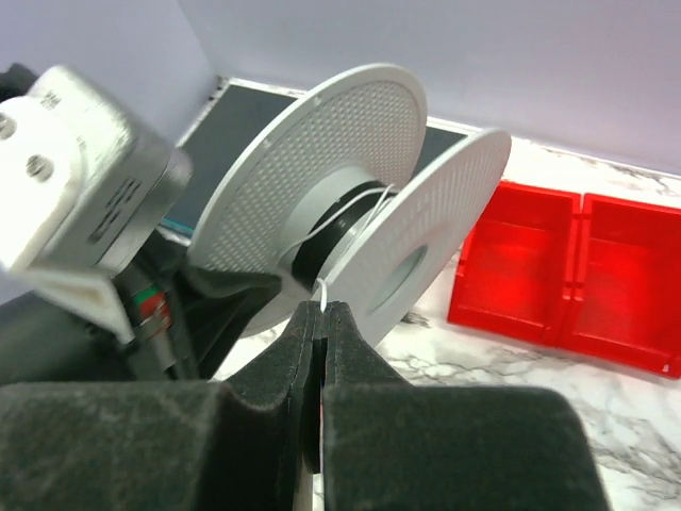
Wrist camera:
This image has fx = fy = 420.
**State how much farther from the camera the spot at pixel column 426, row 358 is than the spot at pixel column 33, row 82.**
around 40.3 cm

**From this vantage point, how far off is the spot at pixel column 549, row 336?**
around 45.8 cm

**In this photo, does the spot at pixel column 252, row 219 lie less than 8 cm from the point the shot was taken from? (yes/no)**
no

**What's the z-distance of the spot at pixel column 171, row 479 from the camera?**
around 3.0 cm

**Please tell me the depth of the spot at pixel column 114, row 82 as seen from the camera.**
around 68.0 cm

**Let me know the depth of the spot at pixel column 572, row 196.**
around 49.0 cm

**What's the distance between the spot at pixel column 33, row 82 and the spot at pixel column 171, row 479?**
around 12.2 cm

